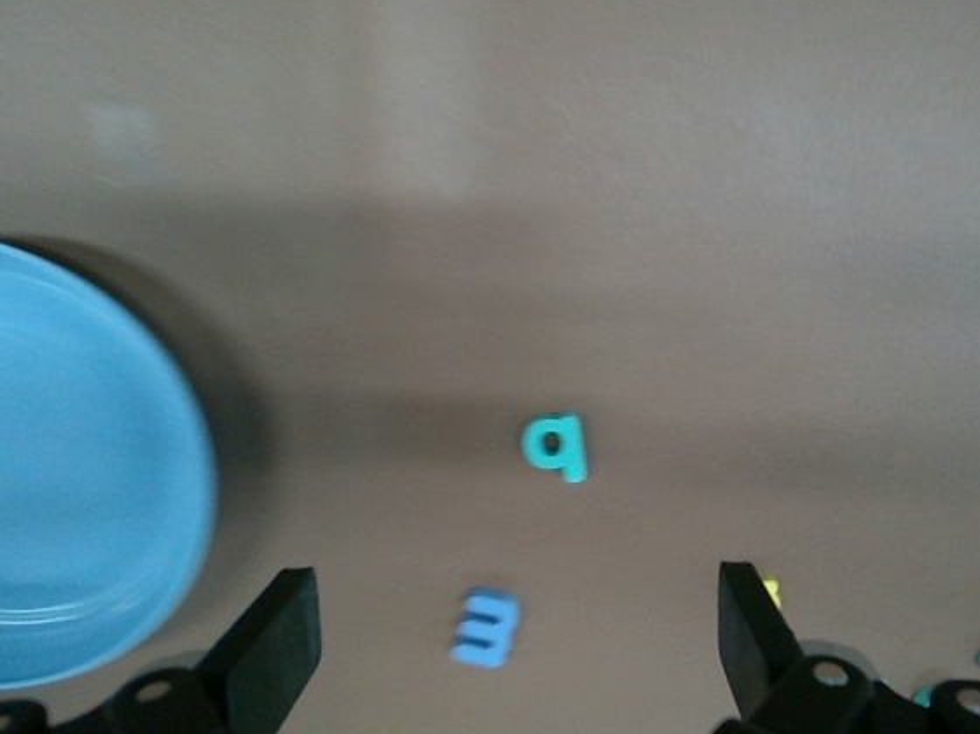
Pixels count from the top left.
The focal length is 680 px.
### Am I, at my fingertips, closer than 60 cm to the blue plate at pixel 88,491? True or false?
true

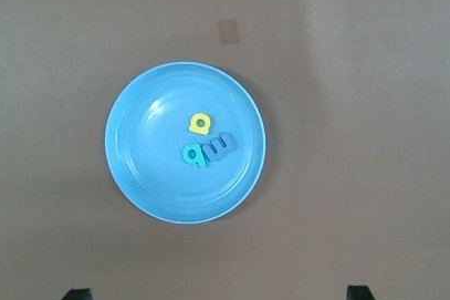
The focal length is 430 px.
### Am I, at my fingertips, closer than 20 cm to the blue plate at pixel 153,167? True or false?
false

